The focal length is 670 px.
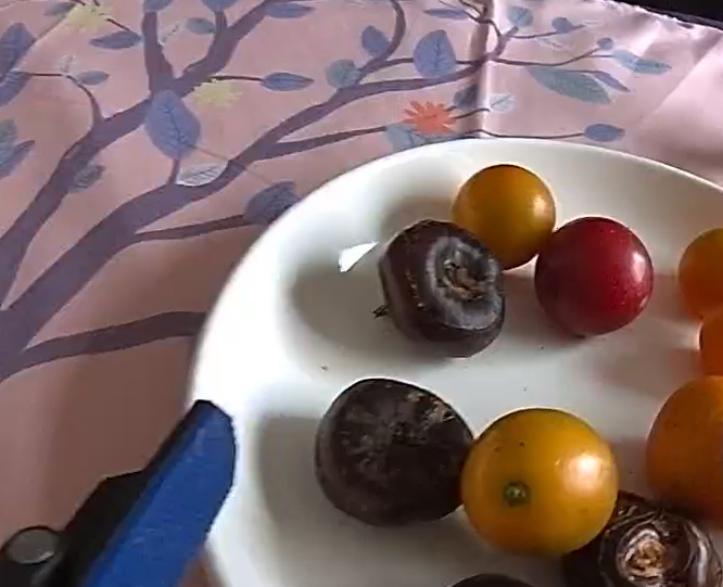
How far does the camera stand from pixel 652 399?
0.210 metres

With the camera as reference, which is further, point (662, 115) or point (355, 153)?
point (662, 115)

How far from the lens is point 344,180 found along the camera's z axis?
8.87 inches

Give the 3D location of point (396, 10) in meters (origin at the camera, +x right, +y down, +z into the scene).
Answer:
(0.018, -0.174, 0.386)

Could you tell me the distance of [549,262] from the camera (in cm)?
21.4

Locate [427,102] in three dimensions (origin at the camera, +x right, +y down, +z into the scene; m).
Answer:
(0.032, -0.097, 0.329)

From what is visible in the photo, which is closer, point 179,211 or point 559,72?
point 179,211

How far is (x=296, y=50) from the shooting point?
35.1 centimetres

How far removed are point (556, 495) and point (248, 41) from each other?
0.997 feet

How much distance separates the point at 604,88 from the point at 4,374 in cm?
34.3

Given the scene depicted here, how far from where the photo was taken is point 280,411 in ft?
0.612

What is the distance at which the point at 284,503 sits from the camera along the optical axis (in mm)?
168

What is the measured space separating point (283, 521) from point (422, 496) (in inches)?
1.41

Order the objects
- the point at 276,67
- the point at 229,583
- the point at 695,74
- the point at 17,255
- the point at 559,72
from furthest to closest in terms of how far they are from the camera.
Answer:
1. the point at 695,74
2. the point at 559,72
3. the point at 276,67
4. the point at 17,255
5. the point at 229,583

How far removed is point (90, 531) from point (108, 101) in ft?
0.874

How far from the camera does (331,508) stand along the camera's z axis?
174 millimetres

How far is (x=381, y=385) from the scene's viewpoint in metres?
0.177
